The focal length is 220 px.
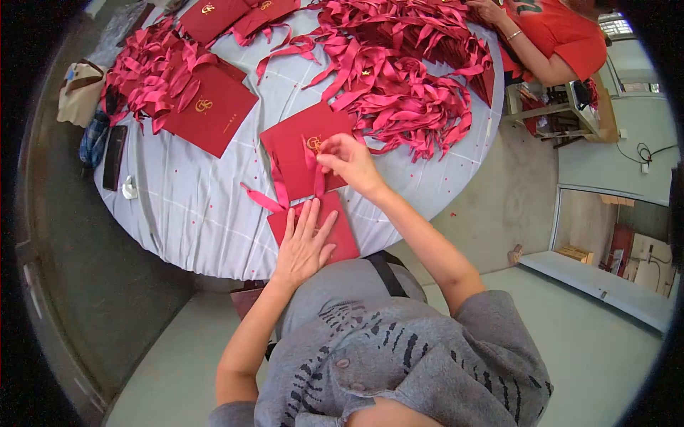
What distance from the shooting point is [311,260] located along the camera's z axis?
39.3 cm

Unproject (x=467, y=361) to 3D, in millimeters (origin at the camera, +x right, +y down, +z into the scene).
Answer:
(116, 145, 161)

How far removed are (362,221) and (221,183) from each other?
28.9 centimetres

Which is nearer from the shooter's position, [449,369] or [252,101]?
[449,369]

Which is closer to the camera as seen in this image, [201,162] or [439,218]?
[201,162]

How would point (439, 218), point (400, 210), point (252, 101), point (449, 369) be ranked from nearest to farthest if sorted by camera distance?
point (449, 369), point (400, 210), point (252, 101), point (439, 218)

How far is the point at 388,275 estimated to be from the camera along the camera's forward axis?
369mm

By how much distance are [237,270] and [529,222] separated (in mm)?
2227

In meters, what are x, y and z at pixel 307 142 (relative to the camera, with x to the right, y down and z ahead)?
(-0.076, -0.130, 0.366)

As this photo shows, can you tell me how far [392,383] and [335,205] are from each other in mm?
314

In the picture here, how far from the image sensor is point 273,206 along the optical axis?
392 millimetres

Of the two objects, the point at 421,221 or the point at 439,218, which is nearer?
the point at 421,221

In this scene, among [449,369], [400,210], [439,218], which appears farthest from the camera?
[439,218]

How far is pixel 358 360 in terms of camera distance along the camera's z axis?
0.587ft

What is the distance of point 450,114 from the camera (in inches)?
16.91

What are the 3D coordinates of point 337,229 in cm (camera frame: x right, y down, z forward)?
(-2.7, 2.5, 42.0)

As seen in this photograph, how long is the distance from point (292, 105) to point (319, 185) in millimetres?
167

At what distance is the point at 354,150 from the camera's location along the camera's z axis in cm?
32.3

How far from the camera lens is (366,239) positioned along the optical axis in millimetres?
439

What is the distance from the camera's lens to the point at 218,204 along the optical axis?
369 mm

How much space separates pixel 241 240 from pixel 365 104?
1.152 ft

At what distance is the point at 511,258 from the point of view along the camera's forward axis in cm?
164.6

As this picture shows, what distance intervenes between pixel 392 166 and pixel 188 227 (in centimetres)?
43.7
